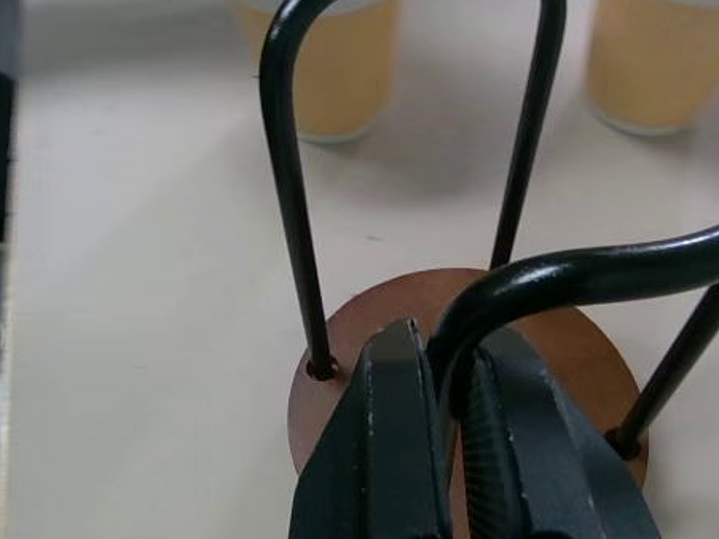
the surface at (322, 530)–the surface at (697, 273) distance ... 4.7 cm
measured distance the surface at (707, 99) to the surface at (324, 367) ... 20.4 cm
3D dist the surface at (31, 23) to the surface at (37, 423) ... 23.0 cm
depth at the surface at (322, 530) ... 6.2 cm
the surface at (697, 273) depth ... 6.6 cm
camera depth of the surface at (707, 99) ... 25.8 cm
